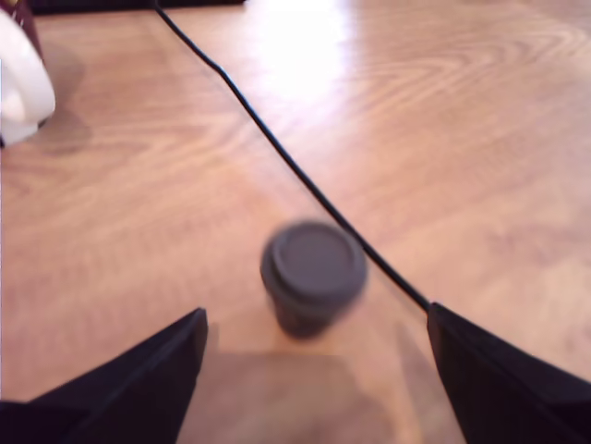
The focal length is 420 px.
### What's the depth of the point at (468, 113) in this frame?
approximately 29 centimetres

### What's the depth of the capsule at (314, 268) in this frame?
approximately 13 centimetres

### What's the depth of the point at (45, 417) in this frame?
approximately 7 centimetres

